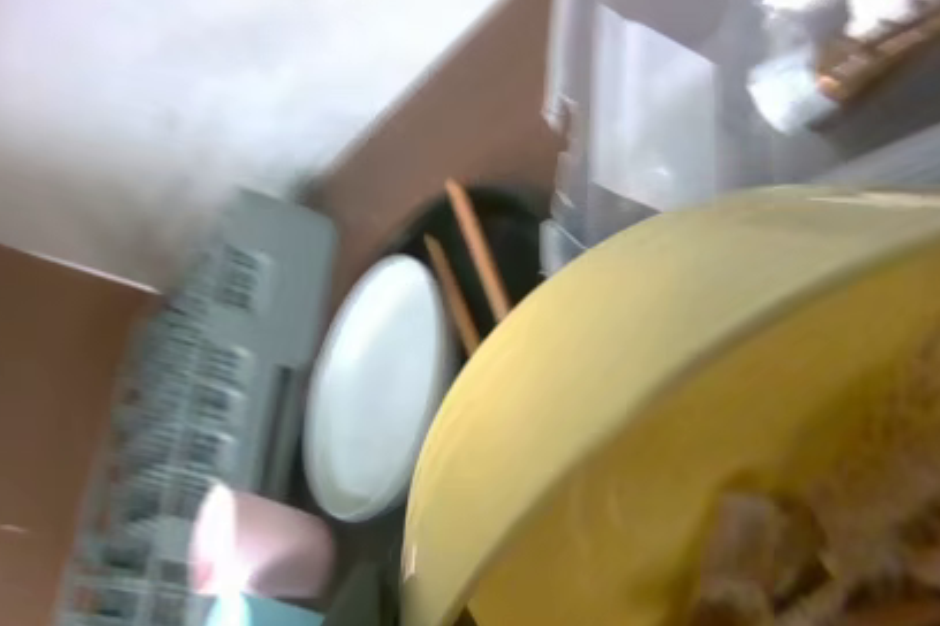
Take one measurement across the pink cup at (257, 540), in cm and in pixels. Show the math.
True span ≈ 10.5 cm
Opposite edges: (192, 538), (333, 544)
Apparent span = √((333 − 192)² + (544 − 538)²) = 141 px
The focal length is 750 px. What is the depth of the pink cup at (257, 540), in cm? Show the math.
Distance = focal length × true span / apparent span = 750 × 10.5 / 141 = 55.9 cm
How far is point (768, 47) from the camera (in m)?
0.314
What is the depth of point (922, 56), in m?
0.239
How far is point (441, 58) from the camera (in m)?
0.643
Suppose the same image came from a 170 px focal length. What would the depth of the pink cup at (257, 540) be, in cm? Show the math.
Distance = focal length × true span / apparent span = 170 × 10.5 / 141 = 12.7 cm
